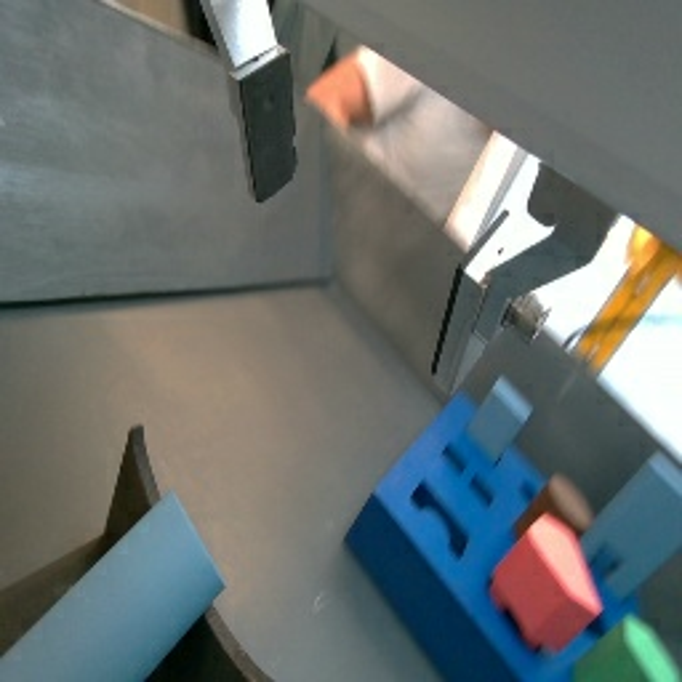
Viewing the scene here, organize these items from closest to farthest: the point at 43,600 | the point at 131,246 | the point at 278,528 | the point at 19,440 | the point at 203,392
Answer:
the point at 43,600 → the point at 19,440 → the point at 278,528 → the point at 203,392 → the point at 131,246

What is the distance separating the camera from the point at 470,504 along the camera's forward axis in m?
0.369

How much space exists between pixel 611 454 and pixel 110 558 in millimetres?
510

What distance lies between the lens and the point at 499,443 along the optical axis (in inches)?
17.01

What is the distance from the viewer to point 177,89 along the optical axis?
44.2cm

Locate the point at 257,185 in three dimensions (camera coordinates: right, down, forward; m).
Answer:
(-0.029, -0.045, 0.160)

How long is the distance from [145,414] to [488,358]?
16.21 inches

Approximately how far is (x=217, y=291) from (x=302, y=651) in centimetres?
30.2

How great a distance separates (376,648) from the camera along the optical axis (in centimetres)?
29.4

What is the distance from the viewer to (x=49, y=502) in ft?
0.798

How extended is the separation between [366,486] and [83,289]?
0.283 metres

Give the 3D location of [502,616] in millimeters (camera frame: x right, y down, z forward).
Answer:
(123, 151, 301)

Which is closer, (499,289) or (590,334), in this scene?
(499,289)

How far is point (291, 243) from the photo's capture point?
57.3cm

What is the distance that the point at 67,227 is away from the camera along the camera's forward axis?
344 millimetres

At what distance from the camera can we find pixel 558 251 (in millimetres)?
98

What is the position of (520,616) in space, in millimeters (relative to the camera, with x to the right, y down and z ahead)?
(132, 146, 291)

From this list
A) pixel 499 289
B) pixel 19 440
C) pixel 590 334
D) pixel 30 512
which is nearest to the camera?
pixel 499 289

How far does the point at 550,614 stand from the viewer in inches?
10.93

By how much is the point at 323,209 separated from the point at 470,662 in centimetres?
48.7

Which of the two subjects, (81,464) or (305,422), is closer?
(81,464)

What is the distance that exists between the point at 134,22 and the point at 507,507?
0.511m

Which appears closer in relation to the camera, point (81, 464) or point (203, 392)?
point (81, 464)
